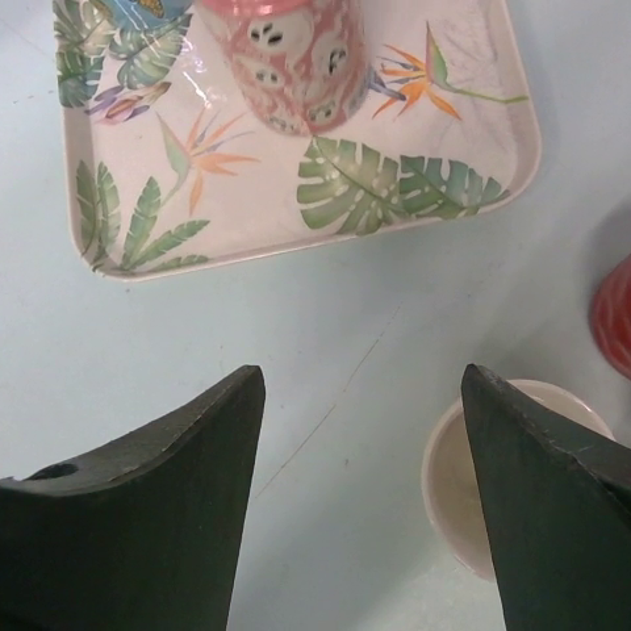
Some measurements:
In a pixel editor, which arrow, right or left, would you hold to drag a marker placed on the pink patterned mug at (295, 53) over to the blue butterfly mug at (128, 20)?
left
For someone being photographed and looking back at this camera, is the blue butterfly mug at (128, 20) on their right or left?
right
Would pulling the flowered tray at (183, 184) to the right bring it closer to the centre of the photo?
yes
